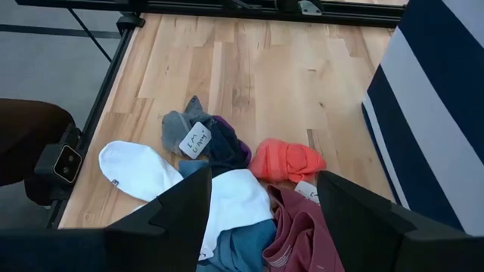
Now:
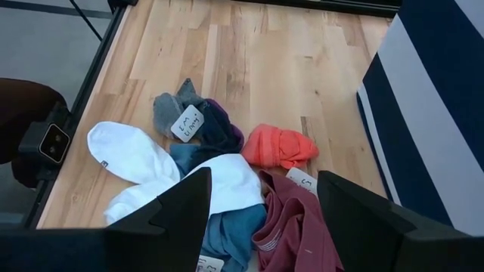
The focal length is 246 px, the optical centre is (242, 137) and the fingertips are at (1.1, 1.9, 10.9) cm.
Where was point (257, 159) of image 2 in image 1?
[265, 173]
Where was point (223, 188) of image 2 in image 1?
[232, 204]
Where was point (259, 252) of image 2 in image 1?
[270, 268]
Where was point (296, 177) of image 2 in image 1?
[304, 190]
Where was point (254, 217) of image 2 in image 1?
[264, 233]
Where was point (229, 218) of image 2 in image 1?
[239, 235]
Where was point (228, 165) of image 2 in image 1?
[236, 181]
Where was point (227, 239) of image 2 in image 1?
[238, 256]
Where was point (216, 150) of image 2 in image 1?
[224, 166]
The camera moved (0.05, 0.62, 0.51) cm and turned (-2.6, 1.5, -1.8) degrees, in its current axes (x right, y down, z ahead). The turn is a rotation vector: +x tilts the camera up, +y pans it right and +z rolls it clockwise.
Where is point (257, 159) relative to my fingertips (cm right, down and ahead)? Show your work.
Match in image 1: (265, 173)
Lens distortion: small
With the camera's turn undone = (265, 173) rotated by (2.6, -1.5, 1.8) degrees = (257, 162)
Parallax in y = 162 - 159 = 3 px, too small to triangulate
Depth by eye ≈ 36.2 cm
Right of the camera ≈ 2.1 cm
Down from the camera ≈ 3.1 cm
From the fingertips = (right, down, depth) - fingertips = (2.1, 3.1, 36.2) - (1.1, 1.9, 10.9) = (1.0, 1.2, 25.3) cm
Between the fingers? no
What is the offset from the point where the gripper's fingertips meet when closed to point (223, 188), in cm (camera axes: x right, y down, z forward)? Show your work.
Match in image 1: (232, 204)
Lens distortion: small
With the camera's turn undone = (232, 204) rotated by (2.6, -1.5, 1.8) degrees = (224, 192)
Parallax in y = 192 - 188 = 4 px, too small to triangulate
Depth by eye ≈ 29.7 cm
Right of the camera = (x - centre x) · depth / focal length = (223 - 242) · 29.7 / 246 = -2.3 cm
Down from the camera = (y - centre y) · depth / focal length = (188 - 137) · 29.7 / 246 = 6.2 cm
From the fingertips = (right, down, depth) - fingertips = (-2.3, 6.2, 29.7) - (1.1, 1.9, 10.9) = (-3.4, 4.3, 18.8) cm
Between the fingers? no
